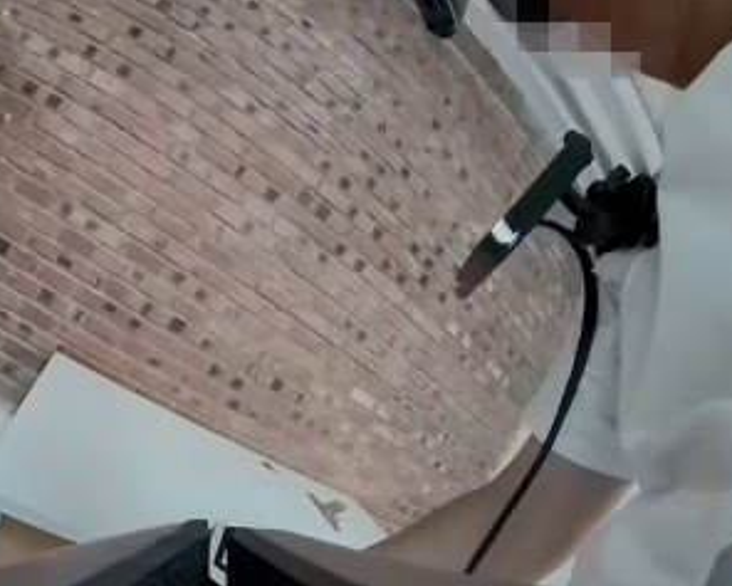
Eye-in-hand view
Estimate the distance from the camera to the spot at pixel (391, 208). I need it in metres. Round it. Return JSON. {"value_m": 1.3}
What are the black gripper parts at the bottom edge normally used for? They are used to grasp and hold objects.
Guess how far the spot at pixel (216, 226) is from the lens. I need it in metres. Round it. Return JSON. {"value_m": 1.0}
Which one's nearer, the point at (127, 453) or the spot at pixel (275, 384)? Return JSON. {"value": "point at (127, 453)"}
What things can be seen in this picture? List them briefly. brick-patterned surface, white panel, dark stick-shaped object, black cable, white material, black gripper parts
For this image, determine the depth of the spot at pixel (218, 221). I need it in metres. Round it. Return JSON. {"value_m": 1.0}
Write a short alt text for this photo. A tilted view of a brick-patterned surface with a dark stick-shaped object, a black cable and white material around it.
